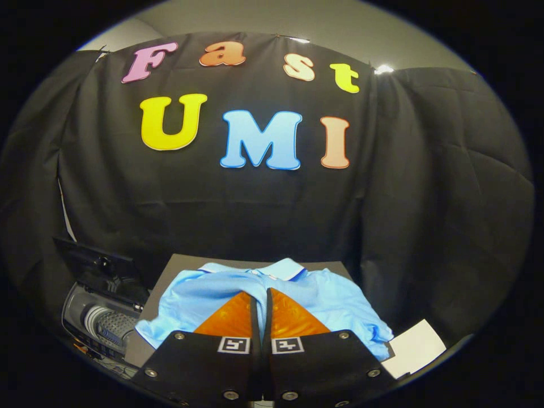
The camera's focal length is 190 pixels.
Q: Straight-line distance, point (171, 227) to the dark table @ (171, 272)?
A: 23.2 inches.
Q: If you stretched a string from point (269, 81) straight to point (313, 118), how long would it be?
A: 11.6 inches.
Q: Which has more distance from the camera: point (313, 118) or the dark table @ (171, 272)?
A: Point (313, 118).
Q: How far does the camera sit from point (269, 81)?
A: 26.8 inches.
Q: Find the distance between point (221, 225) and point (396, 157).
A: 38.4 inches.
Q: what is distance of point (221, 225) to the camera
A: 33.6 inches.
